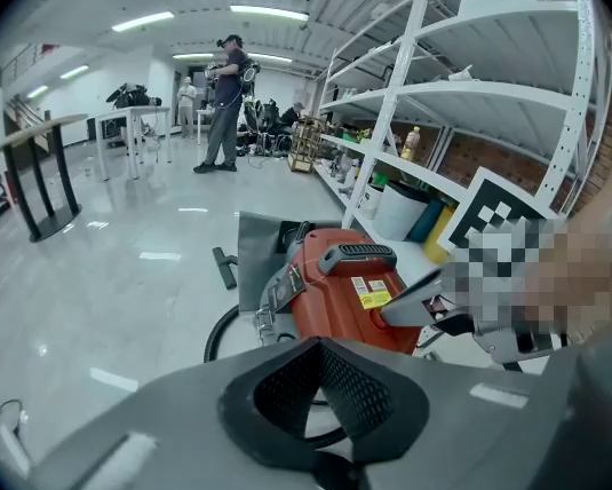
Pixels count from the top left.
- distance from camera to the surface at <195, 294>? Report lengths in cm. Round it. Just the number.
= 63
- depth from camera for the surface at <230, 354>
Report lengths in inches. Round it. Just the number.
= 19
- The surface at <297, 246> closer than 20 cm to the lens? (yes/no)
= no
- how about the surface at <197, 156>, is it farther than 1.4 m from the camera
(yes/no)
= yes
